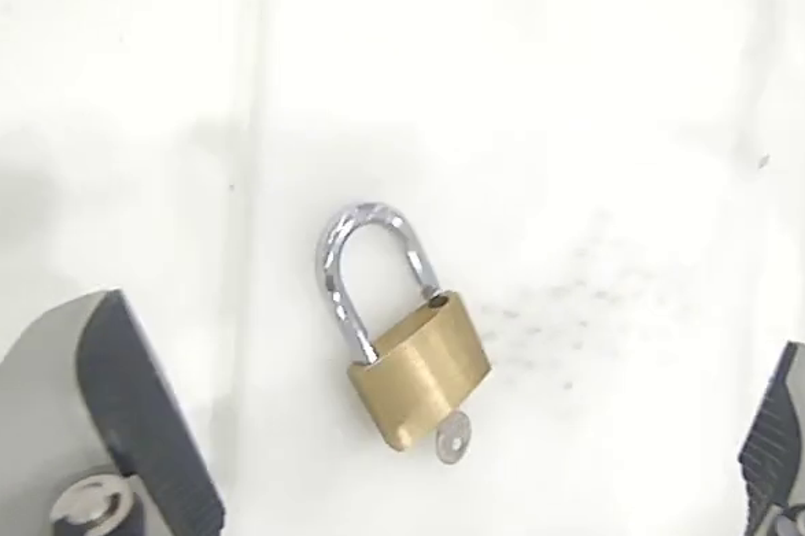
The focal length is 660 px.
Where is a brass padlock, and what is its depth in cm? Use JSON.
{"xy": [414, 380], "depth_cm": 20.8}
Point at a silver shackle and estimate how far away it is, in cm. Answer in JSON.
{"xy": [372, 214], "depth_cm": 20.2}
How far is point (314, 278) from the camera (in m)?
0.196
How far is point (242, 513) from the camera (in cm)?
19.3
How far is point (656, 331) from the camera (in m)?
0.323
